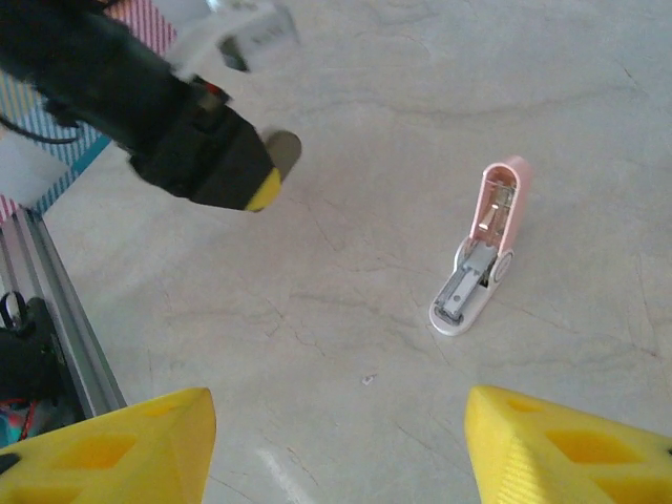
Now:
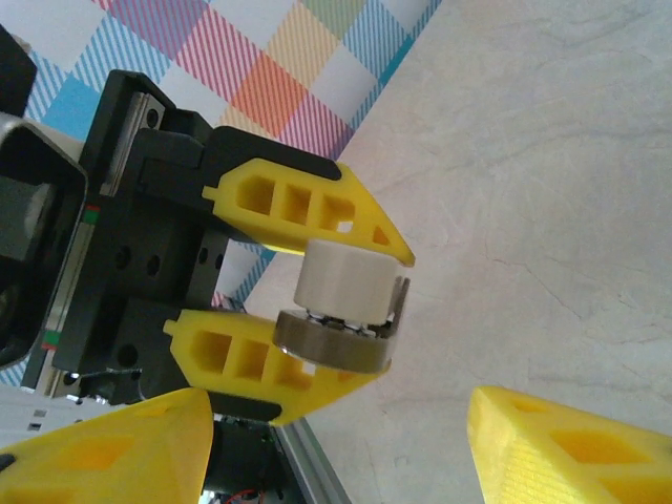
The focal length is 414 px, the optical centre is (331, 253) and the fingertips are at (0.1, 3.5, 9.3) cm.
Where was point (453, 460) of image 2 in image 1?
[219, 362]
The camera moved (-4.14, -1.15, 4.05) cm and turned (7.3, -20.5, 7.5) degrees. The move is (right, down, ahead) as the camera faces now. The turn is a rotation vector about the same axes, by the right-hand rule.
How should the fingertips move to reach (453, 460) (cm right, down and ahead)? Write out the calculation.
Match in image 1: (219, 362)
Lens distortion: small
With the camera's turn undone = (219, 362) rotated by (-7.3, 20.5, -7.5) degrees = (387, 422)
Parallax in x = 387 - 453 = -66 px
Pixels from centre = 387 - 331 = 56 px
Depth = (focal length × move right - pixels from centre × move ahead) / parallax = (414 × (-4.14) - 56 × 4.05) / (-66) = (-1713.96 - 226.8) / (-66) = -1940.76 / (-66) = 29.4 cm
Right of the camera ≈ 8.8 cm
Down from the camera ≈ 14.9 cm
From the fingertips = (right, down, depth) - fingertips = (8.8, 14.9, 29.4) - (0.1, 3.5, 9.3) = (8.7, 11.4, 20.1) cm
Between the fingers? no
